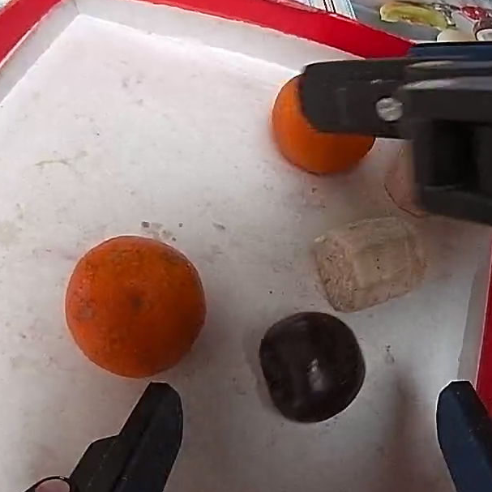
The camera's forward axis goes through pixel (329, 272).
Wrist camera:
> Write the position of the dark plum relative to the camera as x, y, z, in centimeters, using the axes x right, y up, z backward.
(0.1, -2.6, -12.0)
